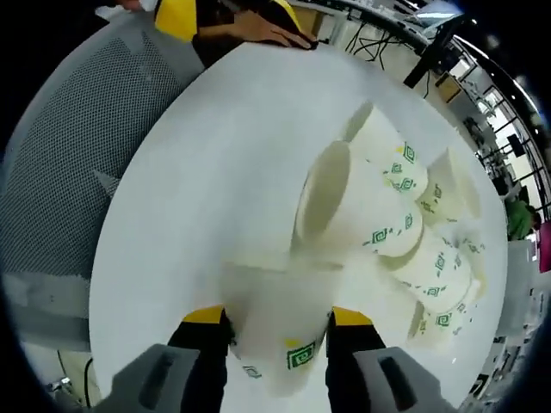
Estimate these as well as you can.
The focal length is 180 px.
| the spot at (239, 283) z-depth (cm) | 8 |
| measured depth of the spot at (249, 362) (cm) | 8 |
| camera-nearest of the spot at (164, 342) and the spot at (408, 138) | spot at (164, 342) |
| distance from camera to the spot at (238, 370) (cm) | 12 |
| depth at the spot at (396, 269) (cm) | 12 |
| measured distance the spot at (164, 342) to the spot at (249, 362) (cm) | 10 |
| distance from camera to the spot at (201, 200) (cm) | 14 |
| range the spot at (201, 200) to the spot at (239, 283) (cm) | 9 |
